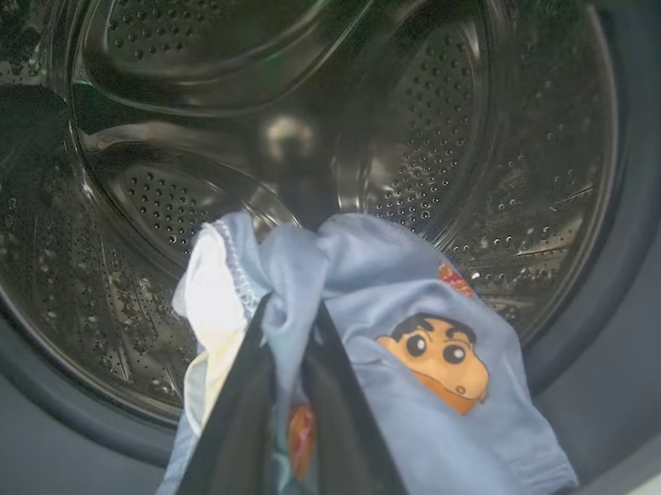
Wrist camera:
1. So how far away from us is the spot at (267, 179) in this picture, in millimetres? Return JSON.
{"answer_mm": 384}
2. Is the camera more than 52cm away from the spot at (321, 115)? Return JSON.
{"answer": false}
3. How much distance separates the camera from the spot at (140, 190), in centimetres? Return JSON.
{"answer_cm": 34.0}
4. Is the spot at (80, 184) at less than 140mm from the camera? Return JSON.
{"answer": false}
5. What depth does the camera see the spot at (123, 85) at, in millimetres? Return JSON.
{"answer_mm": 291}
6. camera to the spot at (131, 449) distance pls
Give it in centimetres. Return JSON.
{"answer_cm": 18.6}
